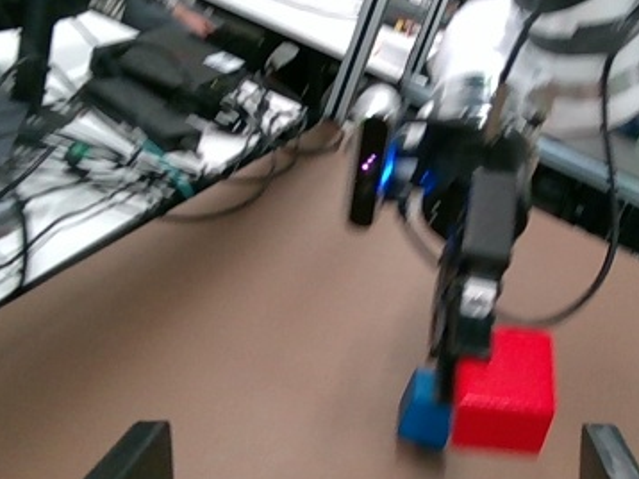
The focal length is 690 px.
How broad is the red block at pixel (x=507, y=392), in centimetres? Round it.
The width across the red block at pixel (x=507, y=392) works out to 7 centimetres.
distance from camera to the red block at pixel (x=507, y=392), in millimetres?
The estimated depth of the red block at pixel (x=507, y=392) from the camera is 448 millimetres.
